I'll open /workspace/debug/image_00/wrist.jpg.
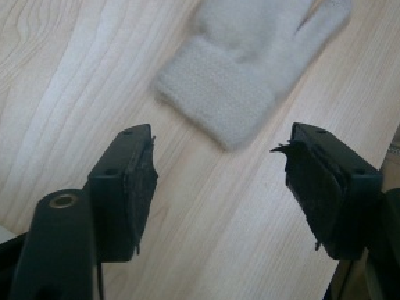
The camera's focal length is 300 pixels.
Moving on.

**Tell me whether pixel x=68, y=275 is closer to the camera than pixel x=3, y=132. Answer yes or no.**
Yes.

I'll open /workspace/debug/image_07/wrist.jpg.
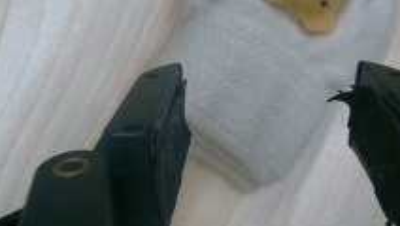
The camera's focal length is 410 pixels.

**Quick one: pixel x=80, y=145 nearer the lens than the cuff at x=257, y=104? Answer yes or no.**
No.

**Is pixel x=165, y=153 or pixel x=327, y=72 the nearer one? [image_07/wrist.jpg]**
Pixel x=165, y=153.

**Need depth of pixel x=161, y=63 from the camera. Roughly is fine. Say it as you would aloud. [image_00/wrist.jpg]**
Twenty-two centimetres.

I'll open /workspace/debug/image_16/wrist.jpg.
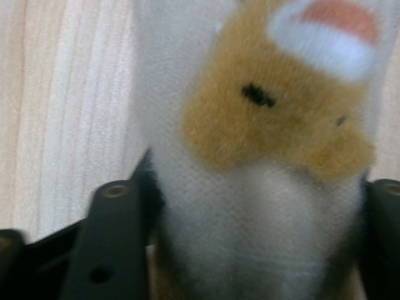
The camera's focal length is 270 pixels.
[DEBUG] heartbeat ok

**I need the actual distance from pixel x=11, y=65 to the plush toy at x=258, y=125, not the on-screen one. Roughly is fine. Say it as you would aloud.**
Eleven centimetres.

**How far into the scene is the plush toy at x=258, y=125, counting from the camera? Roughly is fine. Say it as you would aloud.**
Seven centimetres.

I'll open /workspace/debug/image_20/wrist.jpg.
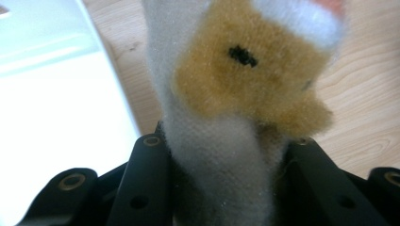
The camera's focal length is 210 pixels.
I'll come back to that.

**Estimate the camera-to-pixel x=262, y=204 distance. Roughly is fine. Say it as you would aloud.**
Six centimetres.

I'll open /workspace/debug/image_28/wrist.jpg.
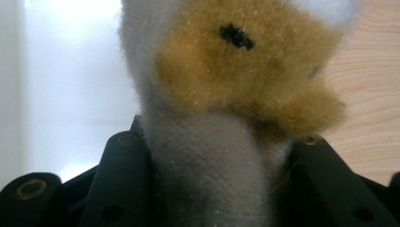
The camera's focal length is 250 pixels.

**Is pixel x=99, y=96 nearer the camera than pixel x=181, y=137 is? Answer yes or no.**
No.

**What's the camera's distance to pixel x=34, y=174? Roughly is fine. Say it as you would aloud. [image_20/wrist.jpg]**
Twenty-three centimetres.

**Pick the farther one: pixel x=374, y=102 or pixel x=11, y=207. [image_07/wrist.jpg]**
Pixel x=11, y=207.

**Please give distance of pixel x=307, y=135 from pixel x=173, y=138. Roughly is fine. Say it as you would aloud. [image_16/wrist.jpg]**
Four centimetres.

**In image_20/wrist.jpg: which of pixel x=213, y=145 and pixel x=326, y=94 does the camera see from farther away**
Pixel x=326, y=94.

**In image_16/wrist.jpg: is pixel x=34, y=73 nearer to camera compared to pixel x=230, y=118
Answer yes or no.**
No.

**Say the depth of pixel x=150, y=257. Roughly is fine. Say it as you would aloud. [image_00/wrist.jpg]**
Twenty centimetres.

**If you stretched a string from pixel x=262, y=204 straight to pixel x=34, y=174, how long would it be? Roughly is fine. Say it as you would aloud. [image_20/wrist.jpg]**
Twenty-six centimetres.

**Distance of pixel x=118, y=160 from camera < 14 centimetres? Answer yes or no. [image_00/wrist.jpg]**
Yes.

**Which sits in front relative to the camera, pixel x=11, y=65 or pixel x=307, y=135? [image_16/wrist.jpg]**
Pixel x=307, y=135.

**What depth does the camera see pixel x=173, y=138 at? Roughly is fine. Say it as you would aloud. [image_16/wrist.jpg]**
Eight centimetres.

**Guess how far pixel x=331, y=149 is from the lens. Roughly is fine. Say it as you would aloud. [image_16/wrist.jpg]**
Seven centimetres.

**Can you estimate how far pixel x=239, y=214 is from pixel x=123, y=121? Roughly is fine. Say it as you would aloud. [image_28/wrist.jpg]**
Nineteen centimetres.

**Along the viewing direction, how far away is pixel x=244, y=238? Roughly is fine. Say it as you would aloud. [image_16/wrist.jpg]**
Seven centimetres.

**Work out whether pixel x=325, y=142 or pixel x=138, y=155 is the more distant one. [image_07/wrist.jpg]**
Pixel x=325, y=142.

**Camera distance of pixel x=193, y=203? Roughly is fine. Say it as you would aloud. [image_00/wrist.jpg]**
Twenty-one centimetres.

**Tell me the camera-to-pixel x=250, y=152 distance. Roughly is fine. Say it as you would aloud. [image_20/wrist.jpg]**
Seven centimetres.

